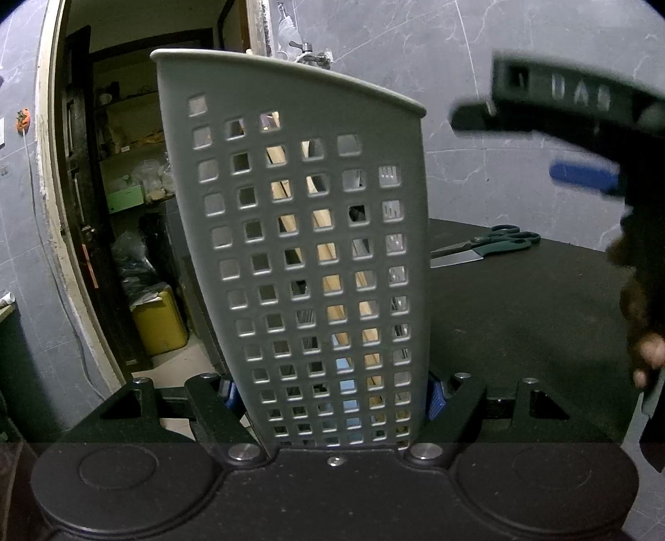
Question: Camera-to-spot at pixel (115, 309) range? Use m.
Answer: The camera is 1.375 m from the spot at pixel (115, 309).

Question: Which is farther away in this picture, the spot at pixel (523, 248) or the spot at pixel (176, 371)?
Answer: The spot at pixel (176, 371) is the more distant one.

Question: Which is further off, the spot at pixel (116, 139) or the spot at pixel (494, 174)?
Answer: It would be the spot at pixel (116, 139).

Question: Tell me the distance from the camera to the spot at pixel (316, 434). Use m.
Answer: 0.101 m, roughly.

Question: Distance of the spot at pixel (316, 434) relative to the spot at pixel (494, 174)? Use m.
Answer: roughly 0.535 m

